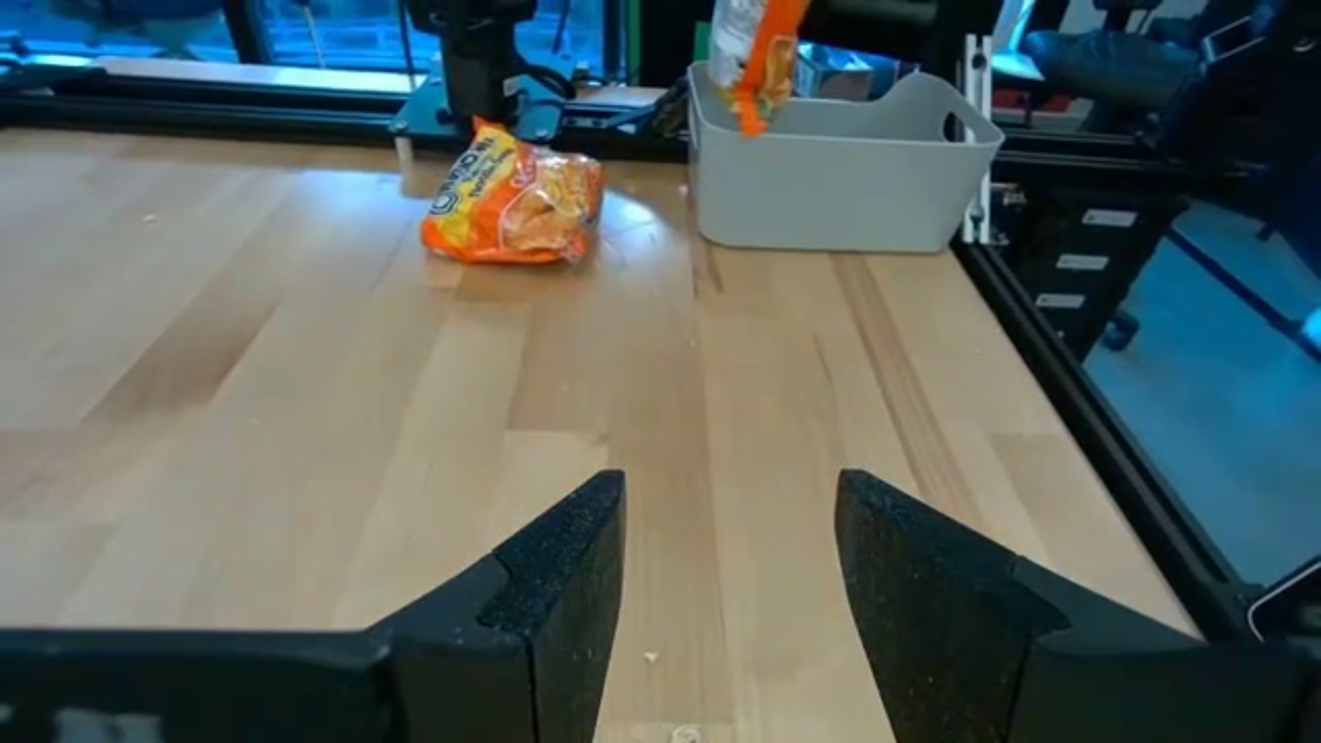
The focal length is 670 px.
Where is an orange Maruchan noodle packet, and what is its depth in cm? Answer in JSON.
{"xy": [517, 207], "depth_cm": 40.1}
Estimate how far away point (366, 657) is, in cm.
3.5
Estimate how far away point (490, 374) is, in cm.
33.9
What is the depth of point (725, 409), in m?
0.333
